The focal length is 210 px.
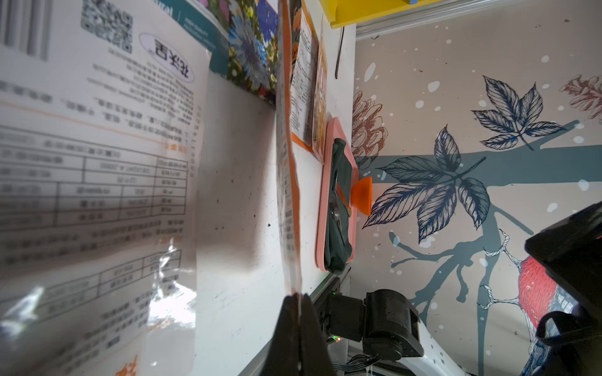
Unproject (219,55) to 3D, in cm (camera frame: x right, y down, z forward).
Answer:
(-5.0, -7.7, 13.5)

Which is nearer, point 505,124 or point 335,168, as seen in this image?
point 335,168

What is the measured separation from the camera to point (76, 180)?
75 millimetres

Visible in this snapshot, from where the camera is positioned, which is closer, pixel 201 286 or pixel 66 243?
pixel 66 243

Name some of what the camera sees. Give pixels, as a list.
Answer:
- loose bag (288, 182)

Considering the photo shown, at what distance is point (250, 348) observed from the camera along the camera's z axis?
7.25 inches

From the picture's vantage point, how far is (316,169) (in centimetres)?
34.2

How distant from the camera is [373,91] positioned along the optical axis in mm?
725

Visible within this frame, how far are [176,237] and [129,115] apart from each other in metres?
0.060

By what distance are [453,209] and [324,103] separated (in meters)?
0.514

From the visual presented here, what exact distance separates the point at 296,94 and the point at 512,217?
0.665m

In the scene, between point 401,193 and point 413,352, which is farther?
point 401,193

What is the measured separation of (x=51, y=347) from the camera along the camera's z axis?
0.230ft

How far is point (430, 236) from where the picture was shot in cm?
62.2

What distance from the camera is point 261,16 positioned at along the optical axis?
0.590ft

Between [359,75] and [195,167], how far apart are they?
0.771m

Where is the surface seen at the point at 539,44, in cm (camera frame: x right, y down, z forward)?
(64.4, -34.7, 56.0)

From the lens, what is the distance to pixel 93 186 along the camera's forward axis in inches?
3.12
